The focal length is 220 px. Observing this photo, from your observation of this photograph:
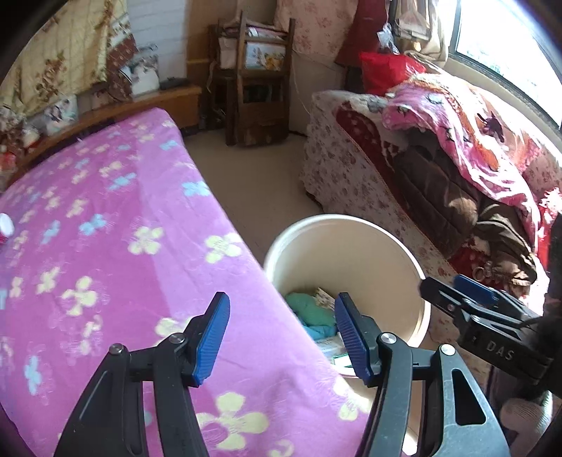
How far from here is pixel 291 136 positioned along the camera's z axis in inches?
57.12

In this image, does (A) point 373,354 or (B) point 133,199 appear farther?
(B) point 133,199

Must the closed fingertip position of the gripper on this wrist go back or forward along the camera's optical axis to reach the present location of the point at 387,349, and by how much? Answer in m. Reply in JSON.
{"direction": "back", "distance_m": 0.063}

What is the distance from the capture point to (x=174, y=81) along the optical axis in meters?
1.01

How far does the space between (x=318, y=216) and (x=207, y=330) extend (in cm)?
30.2

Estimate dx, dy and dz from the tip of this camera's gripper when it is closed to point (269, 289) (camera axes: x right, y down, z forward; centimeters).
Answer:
(-0.9, 0.5, 4.4)

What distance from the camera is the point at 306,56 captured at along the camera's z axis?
3.385 ft

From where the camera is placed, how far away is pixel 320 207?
946mm

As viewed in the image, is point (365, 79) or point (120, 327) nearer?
point (120, 327)

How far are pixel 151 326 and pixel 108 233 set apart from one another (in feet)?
0.42

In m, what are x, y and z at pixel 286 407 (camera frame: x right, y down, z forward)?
(0.004, 0.110, 0.112)

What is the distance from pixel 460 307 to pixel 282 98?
1.44 metres

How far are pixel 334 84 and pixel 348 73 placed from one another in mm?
130

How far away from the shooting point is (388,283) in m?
0.38

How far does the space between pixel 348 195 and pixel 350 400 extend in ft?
2.25

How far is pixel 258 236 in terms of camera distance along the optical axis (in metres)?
0.80

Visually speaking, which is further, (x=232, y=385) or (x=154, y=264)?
(x=154, y=264)

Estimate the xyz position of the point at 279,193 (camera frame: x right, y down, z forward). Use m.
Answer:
(-0.007, -0.224, 0.983)

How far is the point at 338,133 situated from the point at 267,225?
436 millimetres

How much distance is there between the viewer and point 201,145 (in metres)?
1.25

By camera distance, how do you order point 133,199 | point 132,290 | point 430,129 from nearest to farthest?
point 132,290
point 133,199
point 430,129

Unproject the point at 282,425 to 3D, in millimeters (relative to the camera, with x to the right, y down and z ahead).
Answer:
(1, 120, 103)

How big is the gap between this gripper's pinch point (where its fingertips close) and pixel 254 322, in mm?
39

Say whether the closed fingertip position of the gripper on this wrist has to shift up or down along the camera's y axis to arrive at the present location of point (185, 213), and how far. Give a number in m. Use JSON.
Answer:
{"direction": "up", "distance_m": 0.065}

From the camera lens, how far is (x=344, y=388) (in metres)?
0.12

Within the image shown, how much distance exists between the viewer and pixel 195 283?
6.52 inches

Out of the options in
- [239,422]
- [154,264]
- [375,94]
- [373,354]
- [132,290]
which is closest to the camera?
[373,354]
